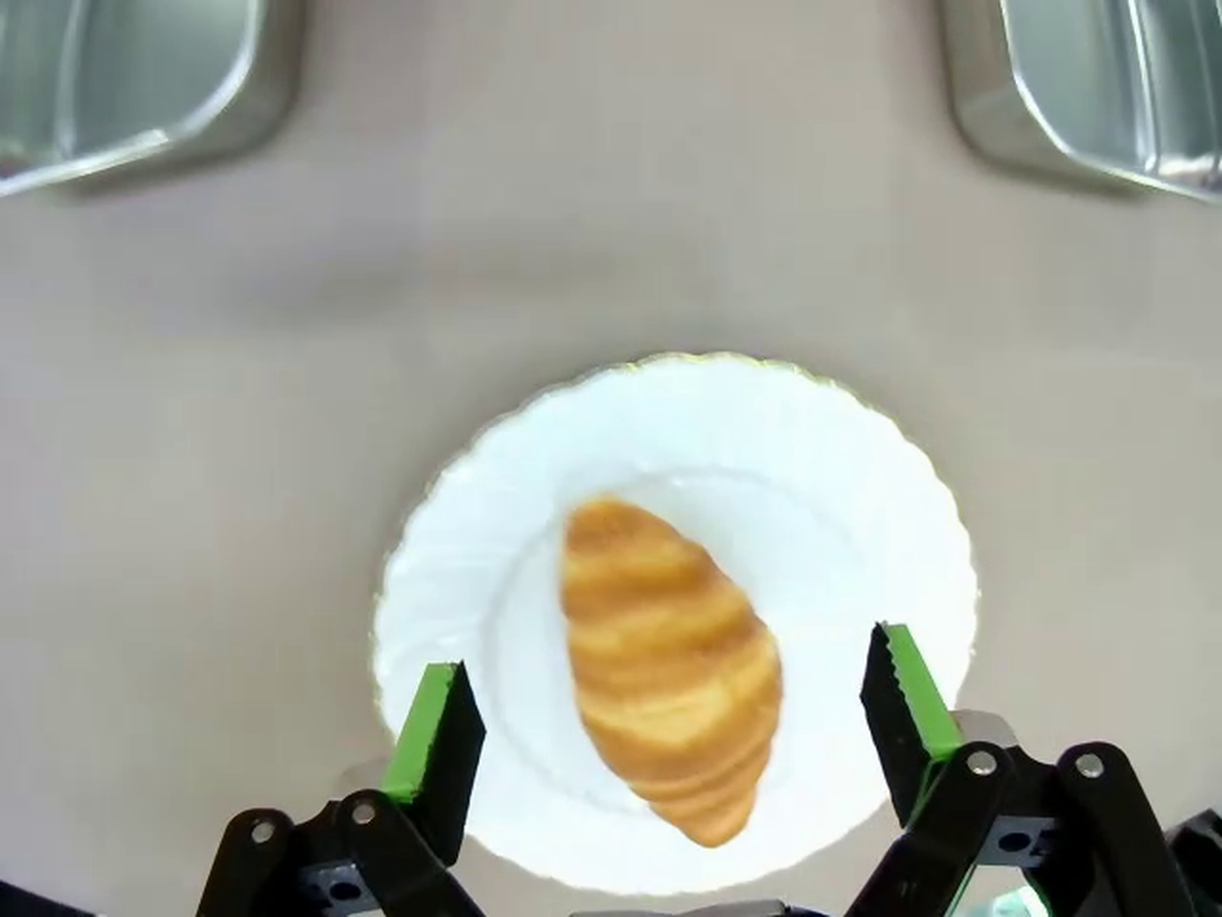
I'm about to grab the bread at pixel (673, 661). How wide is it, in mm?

around 68mm

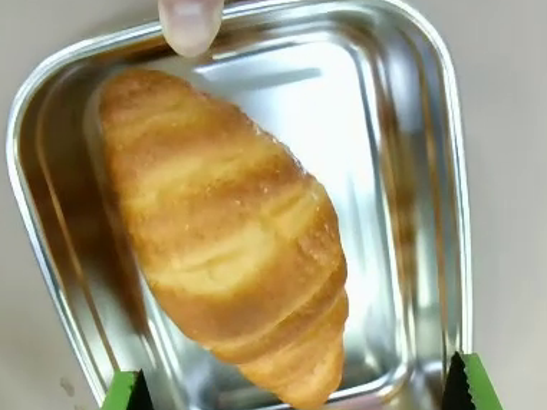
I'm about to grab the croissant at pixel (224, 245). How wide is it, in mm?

around 64mm

